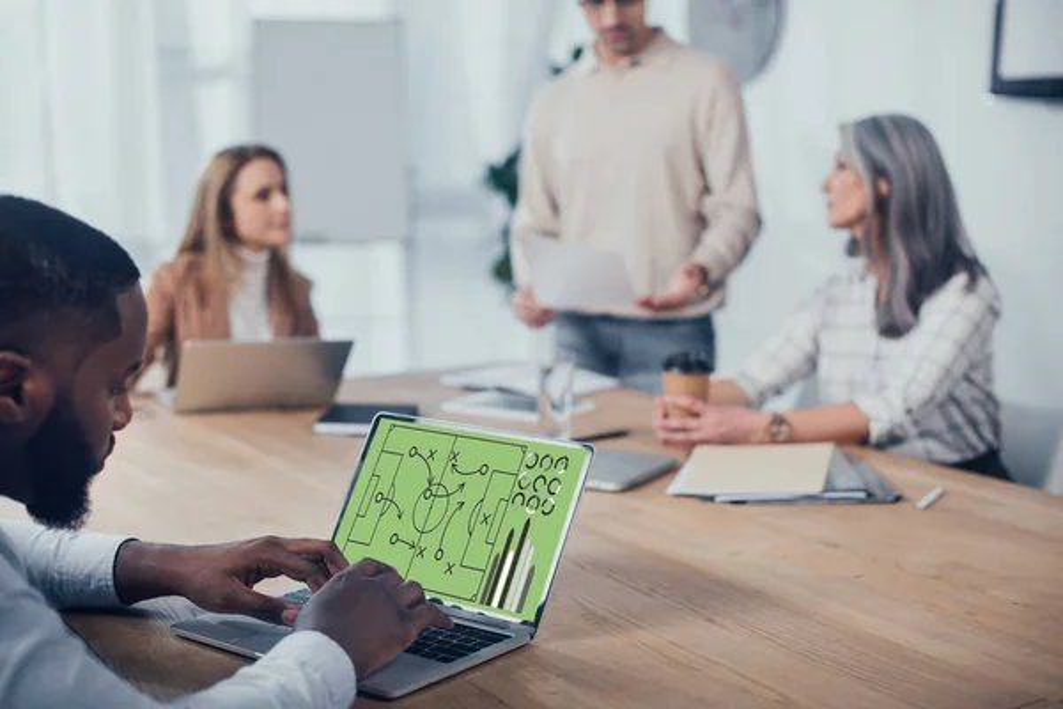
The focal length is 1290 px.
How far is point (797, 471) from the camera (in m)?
1.902
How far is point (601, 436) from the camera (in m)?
2.254
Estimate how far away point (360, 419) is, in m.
2.312
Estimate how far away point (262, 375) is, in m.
2.418
